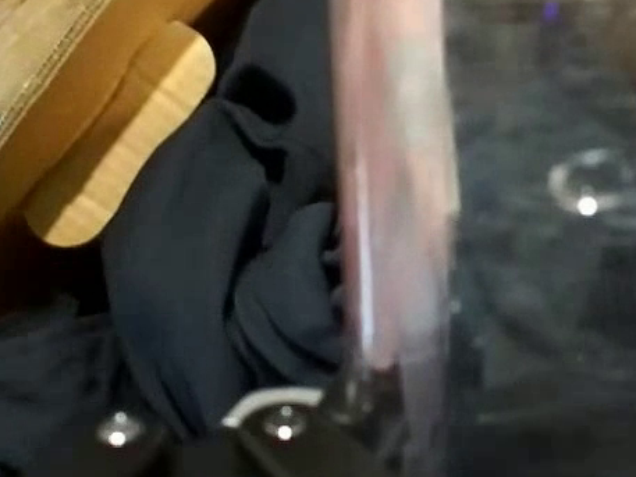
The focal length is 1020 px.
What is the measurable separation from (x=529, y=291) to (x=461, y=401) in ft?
0.07

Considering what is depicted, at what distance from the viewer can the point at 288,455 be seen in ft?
0.36

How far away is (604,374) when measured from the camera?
0.17 m

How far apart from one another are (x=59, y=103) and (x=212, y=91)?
0.07 m

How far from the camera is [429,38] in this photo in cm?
15.2

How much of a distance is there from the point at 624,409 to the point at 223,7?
31.2 cm

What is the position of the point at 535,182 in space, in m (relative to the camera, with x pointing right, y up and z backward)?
(0.035, 0.009, -0.163)

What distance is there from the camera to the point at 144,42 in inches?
16.00

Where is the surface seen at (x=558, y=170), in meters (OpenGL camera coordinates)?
(0.039, 0.011, -0.162)

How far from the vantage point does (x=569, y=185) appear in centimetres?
16.3

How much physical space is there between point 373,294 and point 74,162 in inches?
11.28

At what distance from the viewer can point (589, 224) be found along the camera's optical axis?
164mm

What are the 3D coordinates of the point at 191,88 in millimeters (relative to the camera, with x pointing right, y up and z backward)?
(-50, 60, -417)

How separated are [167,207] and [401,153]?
257 mm

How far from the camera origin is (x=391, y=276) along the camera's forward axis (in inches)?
6.10

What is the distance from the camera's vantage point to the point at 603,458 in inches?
6.46

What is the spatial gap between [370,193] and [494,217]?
0.02 m

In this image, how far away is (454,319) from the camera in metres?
0.17
